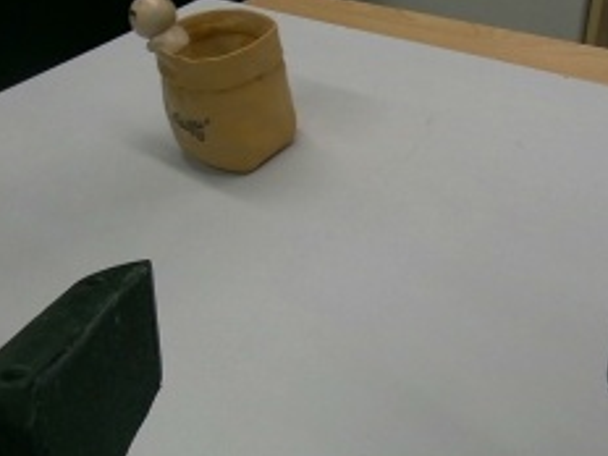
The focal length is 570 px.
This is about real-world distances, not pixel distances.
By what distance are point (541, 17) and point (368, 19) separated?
1037 millimetres

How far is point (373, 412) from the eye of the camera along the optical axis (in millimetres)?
217

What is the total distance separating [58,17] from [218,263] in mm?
839

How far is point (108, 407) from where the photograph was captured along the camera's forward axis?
0.079 m

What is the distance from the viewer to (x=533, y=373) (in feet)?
0.718

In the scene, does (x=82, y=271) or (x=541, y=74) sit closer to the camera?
(x=82, y=271)

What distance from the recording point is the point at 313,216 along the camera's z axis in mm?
315

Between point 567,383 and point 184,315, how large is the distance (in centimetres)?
17.1

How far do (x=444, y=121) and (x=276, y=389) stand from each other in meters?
0.218

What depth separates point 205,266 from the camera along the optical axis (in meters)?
0.298

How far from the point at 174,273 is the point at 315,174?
0.344 feet

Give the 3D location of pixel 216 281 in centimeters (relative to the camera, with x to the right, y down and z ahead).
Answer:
(-4.4, 2.7, 28.8)

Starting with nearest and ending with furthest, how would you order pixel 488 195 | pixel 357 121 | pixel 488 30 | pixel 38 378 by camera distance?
1. pixel 38 378
2. pixel 488 195
3. pixel 357 121
4. pixel 488 30

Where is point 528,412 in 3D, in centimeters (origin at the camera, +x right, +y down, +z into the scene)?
(8.4, 7.0, 20.7)

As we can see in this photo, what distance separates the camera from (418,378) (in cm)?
22.6

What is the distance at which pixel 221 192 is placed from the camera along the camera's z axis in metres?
0.346

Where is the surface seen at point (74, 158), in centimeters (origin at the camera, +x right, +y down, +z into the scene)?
(-15.8, -4.8, 40.4)

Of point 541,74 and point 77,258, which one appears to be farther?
point 541,74

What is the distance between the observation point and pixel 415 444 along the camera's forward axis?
0.204 meters

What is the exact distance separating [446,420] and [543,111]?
0.233 metres

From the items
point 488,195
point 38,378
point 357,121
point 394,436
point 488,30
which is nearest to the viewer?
point 38,378

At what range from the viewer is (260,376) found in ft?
0.785

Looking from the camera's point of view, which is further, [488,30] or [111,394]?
[488,30]
